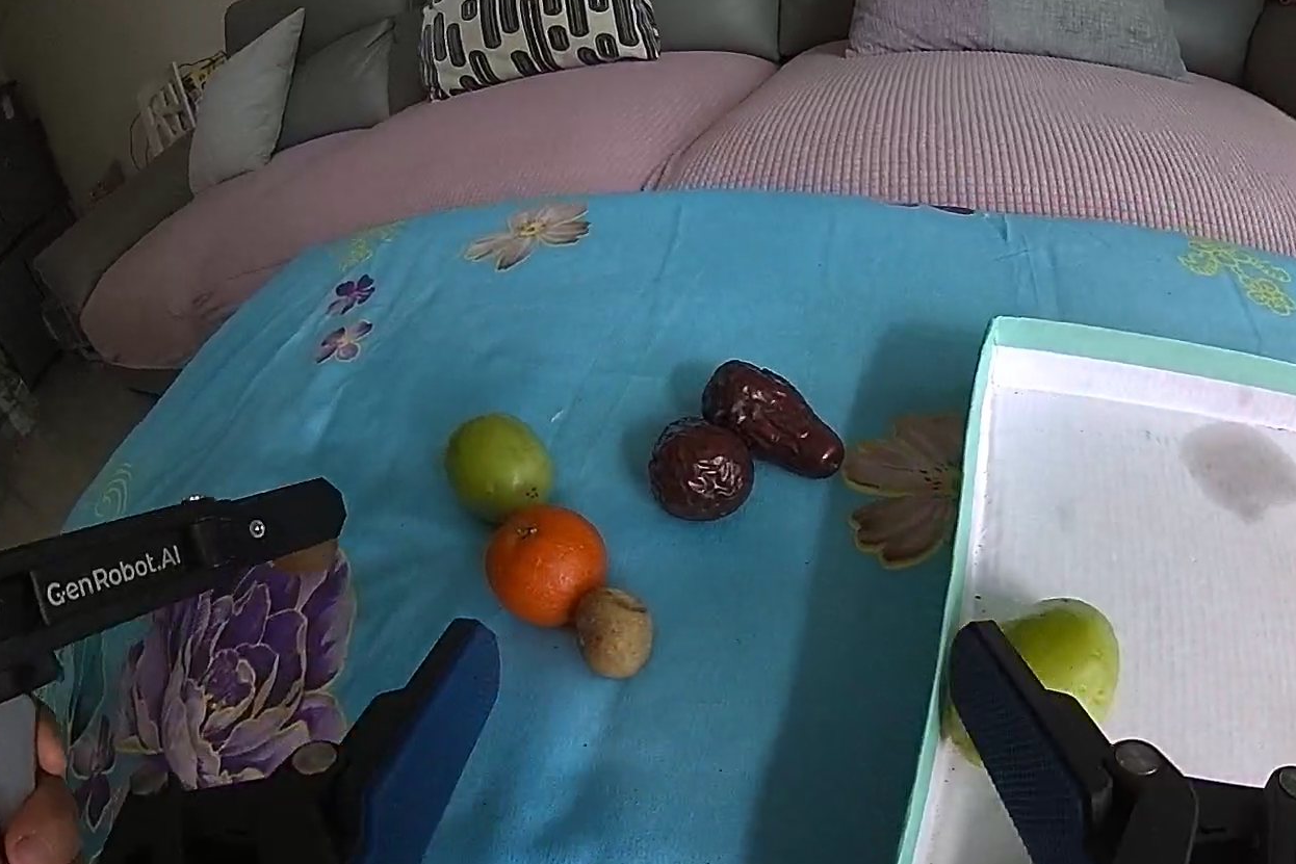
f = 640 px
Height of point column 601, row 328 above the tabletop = 0mm
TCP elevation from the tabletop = 51mm
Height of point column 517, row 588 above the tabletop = 19mm
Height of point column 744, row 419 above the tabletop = 18mm
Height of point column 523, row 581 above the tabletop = 20mm
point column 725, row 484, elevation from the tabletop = 16mm
